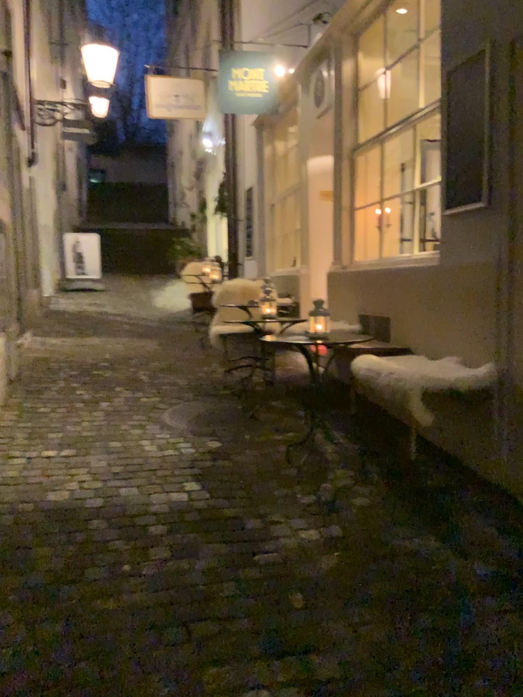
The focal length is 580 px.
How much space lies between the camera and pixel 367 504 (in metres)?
2.81

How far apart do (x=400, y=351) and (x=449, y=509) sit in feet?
4.71

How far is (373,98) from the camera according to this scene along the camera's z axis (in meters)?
4.65

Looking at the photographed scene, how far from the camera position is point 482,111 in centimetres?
291

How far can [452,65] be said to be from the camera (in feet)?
10.3

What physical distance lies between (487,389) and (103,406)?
266 cm

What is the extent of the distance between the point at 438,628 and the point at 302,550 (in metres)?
0.66

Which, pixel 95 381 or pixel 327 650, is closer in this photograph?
pixel 327 650

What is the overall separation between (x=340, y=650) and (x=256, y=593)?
39 cm

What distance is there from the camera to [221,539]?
249 centimetres

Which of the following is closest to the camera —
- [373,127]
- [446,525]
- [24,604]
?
[24,604]

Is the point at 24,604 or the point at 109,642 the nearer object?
the point at 109,642

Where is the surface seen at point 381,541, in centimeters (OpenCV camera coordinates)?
(52, 86, 247)

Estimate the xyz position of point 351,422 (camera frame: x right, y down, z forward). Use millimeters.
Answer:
(614, 548, 3916)

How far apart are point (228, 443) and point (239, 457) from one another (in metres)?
0.23

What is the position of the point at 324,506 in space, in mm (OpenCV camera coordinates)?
(309, 802, 2811)

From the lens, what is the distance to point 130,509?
106 inches

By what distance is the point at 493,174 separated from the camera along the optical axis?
2.87 metres

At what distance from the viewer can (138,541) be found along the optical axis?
2.42m

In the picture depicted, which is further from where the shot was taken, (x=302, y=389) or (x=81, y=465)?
(x=302, y=389)

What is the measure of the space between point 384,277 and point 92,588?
9.42 ft

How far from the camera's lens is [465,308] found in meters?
3.14

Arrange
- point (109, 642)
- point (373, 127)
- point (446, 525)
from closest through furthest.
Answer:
point (109, 642) < point (446, 525) < point (373, 127)
